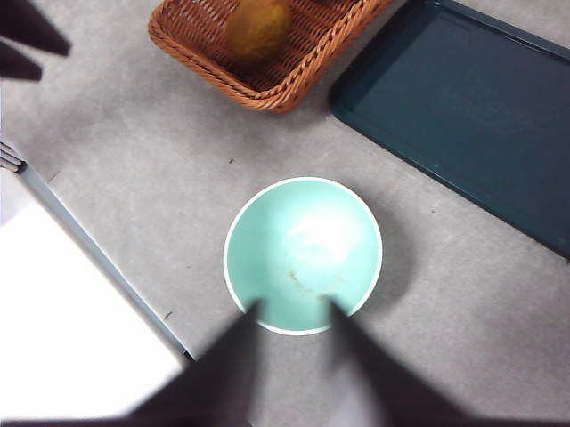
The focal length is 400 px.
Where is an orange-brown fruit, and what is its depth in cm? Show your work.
Pixel: (256, 28)
Edges: (225, 34), (288, 34)
Apparent size = 288 - 225 = 63 px
True size: about 6.1 cm
Depth = focal length * true size / apparent size = 400 * 6.1 / 63 = 38.7 cm
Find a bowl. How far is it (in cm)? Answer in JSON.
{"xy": [303, 254], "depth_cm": 35.1}
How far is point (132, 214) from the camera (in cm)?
41.0
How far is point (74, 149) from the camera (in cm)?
45.9
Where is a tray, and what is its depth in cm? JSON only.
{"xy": [472, 115], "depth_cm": 35.5}
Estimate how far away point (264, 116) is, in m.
0.413
